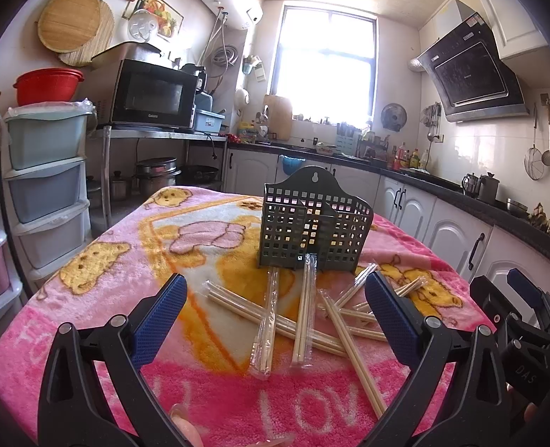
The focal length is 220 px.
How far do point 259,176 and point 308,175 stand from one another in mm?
1371

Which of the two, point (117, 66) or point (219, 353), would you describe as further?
point (117, 66)

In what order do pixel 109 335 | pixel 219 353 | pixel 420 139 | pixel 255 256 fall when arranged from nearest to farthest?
pixel 109 335 → pixel 219 353 → pixel 255 256 → pixel 420 139

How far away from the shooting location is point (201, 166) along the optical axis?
1.672 metres

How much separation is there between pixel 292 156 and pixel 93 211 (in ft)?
4.497

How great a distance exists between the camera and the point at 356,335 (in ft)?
0.723

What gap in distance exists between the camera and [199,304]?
24.1 centimetres

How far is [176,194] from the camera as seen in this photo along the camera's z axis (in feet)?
2.122

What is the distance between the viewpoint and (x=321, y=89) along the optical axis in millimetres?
1975

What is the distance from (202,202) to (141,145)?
3.072ft

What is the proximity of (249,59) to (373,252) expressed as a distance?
215.4 centimetres

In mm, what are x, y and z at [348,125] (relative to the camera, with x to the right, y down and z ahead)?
(752, -990, 1968)

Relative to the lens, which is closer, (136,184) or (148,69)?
(148,69)

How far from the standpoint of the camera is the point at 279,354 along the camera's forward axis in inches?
7.51

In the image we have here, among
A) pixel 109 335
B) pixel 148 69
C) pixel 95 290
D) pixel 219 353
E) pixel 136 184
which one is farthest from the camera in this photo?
pixel 136 184

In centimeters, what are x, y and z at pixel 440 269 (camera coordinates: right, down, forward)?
(38.8, 11.2, 39.6)

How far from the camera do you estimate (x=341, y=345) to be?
20.2cm

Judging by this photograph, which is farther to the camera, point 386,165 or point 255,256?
point 386,165

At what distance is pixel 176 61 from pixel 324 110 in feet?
5.035

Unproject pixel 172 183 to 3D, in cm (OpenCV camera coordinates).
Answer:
(-53.2, -20.5, 103.6)

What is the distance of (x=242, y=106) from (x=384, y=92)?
1.493 meters

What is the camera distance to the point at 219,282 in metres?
0.289

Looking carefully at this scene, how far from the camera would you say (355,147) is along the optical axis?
198.8 centimetres
